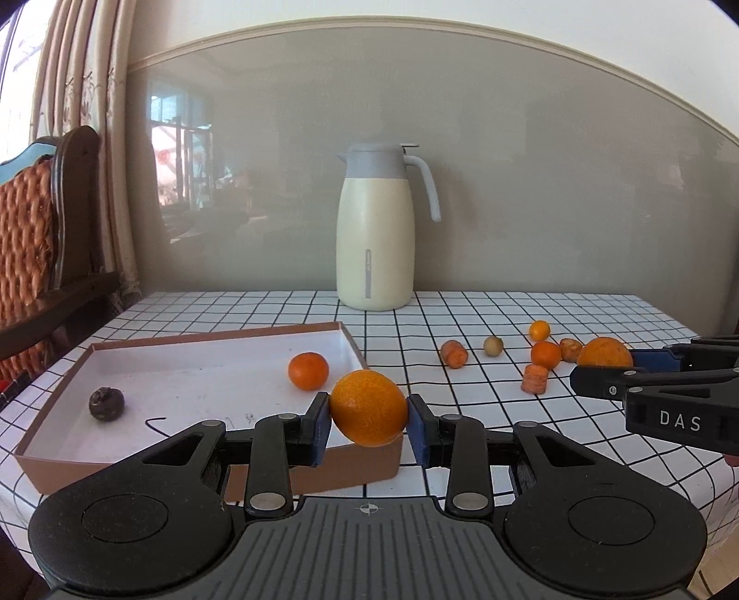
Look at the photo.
1. Estimate how far from the lens the white floor at (193, 369) is. [centimeters] Number only.
38.0
2. Estimate how far from the lens the dark wrinkled fruit at (107, 403) is. [centimeters] Number only.
26.9
3. Estimate how far from the lens the spot at (328, 78) is. [centimeters] Number only.
54.2
4. Estimate how far from the lens the black-gridded white tablecloth at (485, 314) is. [centimeters] Number only.
56.0
